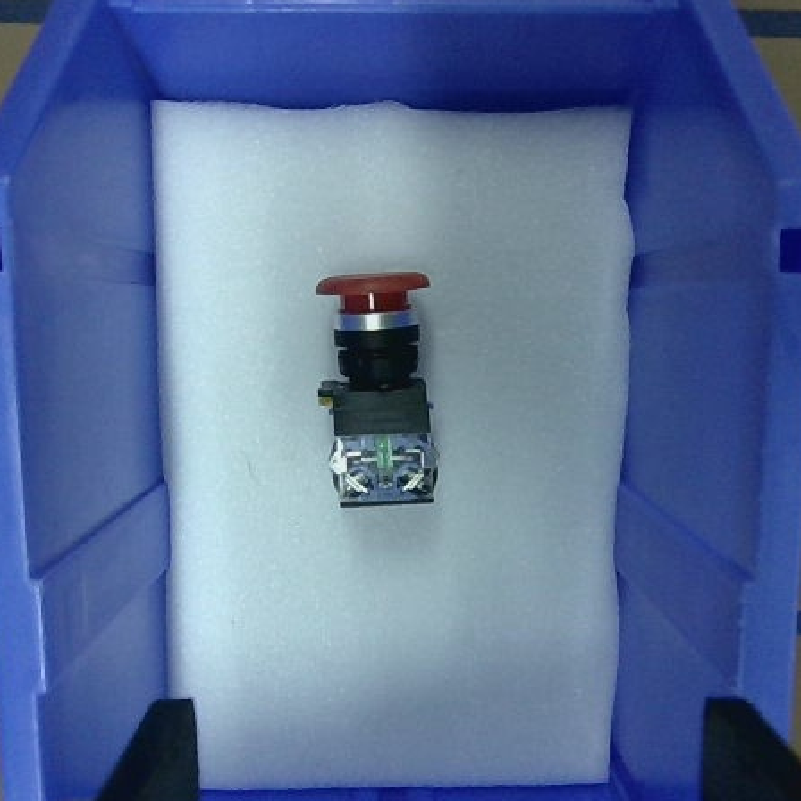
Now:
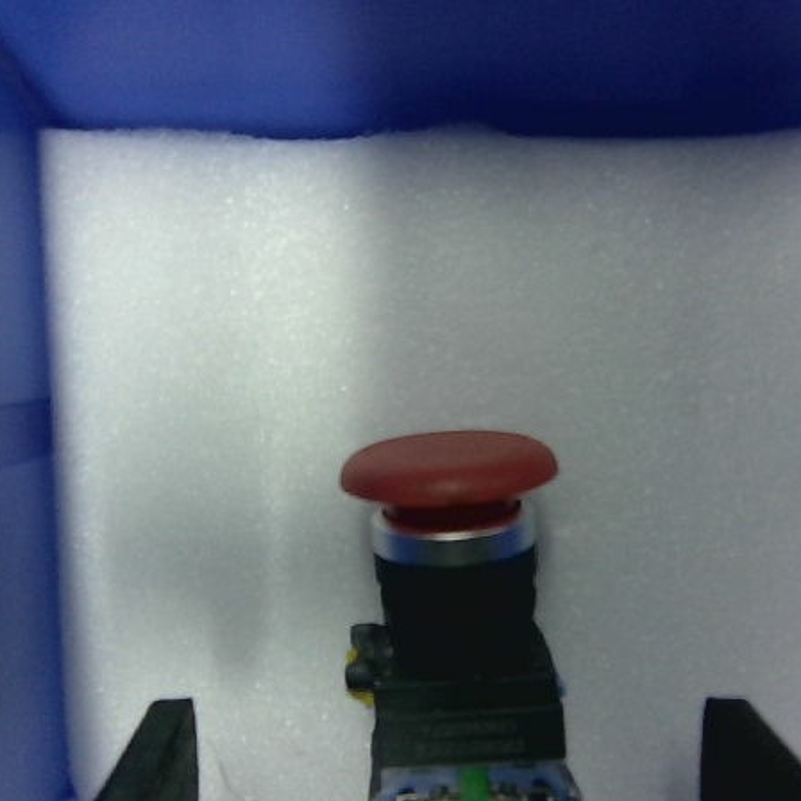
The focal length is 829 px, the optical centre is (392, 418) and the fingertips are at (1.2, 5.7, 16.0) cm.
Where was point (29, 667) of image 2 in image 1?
[140, 404]
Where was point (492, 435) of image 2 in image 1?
[399, 272]
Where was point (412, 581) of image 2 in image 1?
[352, 339]
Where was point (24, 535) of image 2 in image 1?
[142, 324]
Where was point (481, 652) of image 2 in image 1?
[388, 377]
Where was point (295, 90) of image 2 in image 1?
[293, 80]
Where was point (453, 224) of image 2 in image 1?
[381, 158]
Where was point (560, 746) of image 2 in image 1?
[428, 426]
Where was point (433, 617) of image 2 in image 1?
[363, 358]
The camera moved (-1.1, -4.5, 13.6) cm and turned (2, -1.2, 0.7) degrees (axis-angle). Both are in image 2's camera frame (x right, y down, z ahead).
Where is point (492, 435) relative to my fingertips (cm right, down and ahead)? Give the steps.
Same point in image 1: (399, 272)
Lens distortion: small
Without the rotation = (399, 272) rotated by (-2, 1.2, -0.7) degrees = (415, 301)
Disparity in y = 301 - 435 = -134 px
Pixels from centre = 301 - 418 = -117 px
Depth = (focal length * move down - pixels from centre * move ahead) / disparity = (829 * (-4.5) - (-117) * 13.6) / (-134) = (-3730.5 - (-1591.2)) / (-134) = -2139.3 / (-134) = 16.0 cm
Right of the camera = (x - centre x) * depth / focal length = (492 - 392) * 16.0 / 829 = 1.9 cm
Down from the camera = (y - centre y) * depth / focal length = (435 - 418) * 16.0 / 829 = 0.3 cm
From the fingertips = (right, down, depth) - fingertips = (1.9, 0.3, 16.0) - (1.2, 5.7, 16.0) = (0.7, -5.4, 0.0) cm
Between the fingers? no
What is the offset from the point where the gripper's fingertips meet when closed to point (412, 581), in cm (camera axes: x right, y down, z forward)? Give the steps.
Same point in image 1: (352, 339)
Lens distortion: small
Without the rotation = (352, 339) rotated by (-2, 1.2, -0.7) degrees = (369, 369)
Disparity in y = 369 - 581 = -212 px
Pixels from centre = 369 - 418 = -49 px
Depth = (focal length * move down - pixels from centre * move ahead) / disparity = (829 * (-4.5) - (-49) * 13.6) / (-212) = (-3730.5 - (-666.4)) / (-212) = -3064.1 / (-212) = 14.5 cm
Right of the camera = (x - centre x) * depth / focal length = (412 - 392) * 14.5 / 829 = 0.3 cm
Down from the camera = (y - centre y) * depth / focal length = (581 - 418) * 14.5 / 829 = 2.9 cm
From the fingertips = (right, down, depth) - fingertips = (0.3, 2.9, 14.5) - (1.2, 5.7, 16.0) = (-0.9, -2.8, -1.5) cm
Between the fingers? no
